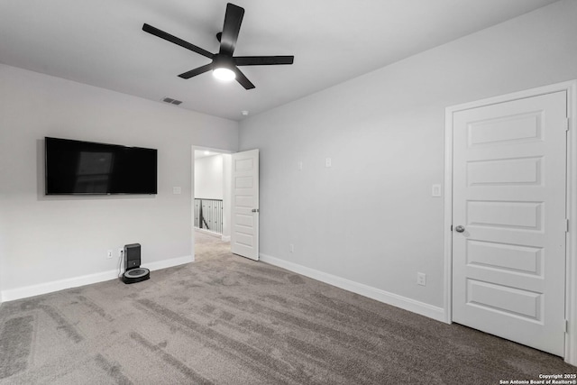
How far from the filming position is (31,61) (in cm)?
277

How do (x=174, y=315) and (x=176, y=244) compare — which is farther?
(x=176, y=244)

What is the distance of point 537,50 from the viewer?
2.00m

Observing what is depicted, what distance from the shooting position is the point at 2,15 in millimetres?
2039

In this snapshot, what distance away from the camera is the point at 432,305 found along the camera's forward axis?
2.53 metres

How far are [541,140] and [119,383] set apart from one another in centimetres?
368

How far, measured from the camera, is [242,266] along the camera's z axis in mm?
4215

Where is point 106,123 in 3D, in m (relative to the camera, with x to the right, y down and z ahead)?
(-2.67, -1.01, 3.54)

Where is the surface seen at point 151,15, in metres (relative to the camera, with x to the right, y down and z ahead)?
(-1.18, -1.52, 2.07)

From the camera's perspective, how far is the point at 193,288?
3.23 metres

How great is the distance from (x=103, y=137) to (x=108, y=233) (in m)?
1.40

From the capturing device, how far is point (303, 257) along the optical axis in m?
3.85

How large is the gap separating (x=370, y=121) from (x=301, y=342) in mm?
2560

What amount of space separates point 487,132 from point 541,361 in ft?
6.25

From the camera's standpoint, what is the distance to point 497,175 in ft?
7.13

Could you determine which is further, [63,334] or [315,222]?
[315,222]

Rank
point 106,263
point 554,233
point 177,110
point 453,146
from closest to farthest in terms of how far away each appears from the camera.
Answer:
point 554,233 → point 453,146 → point 106,263 → point 177,110

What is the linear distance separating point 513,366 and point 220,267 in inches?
145

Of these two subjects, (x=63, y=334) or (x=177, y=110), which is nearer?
(x=63, y=334)

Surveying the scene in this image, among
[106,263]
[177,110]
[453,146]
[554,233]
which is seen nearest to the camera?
[554,233]

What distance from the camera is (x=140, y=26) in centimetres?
220

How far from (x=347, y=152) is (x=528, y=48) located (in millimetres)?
1864

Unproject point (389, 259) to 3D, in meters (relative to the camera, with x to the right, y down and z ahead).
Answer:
(1.20, 0.79, 2.86)
